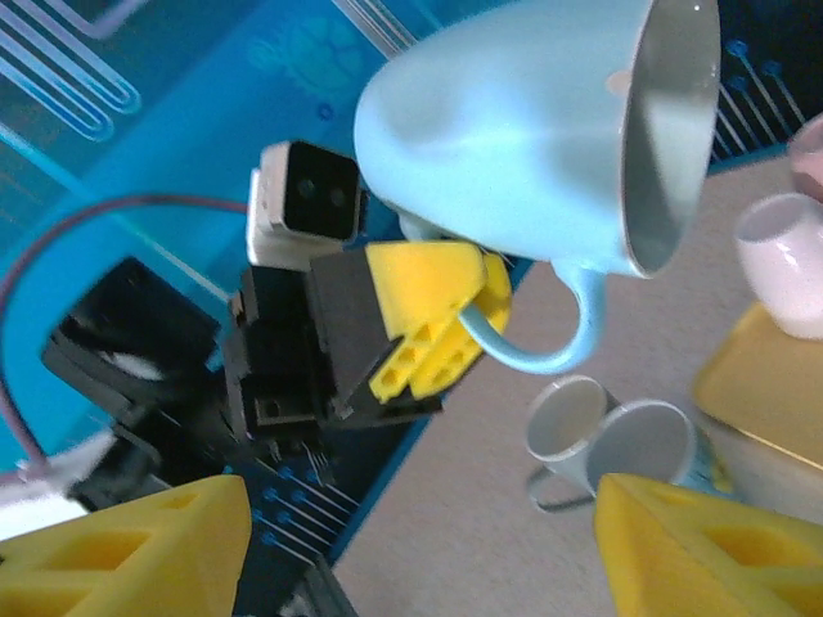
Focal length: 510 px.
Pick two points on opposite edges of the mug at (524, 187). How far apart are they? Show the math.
Actual size: about 11.5 cm
Endpoints: (368, 187), (701, 187)
Apparent size = 701 - 368 = 333 px
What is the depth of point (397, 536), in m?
0.661
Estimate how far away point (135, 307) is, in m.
0.233
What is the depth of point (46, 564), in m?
0.063
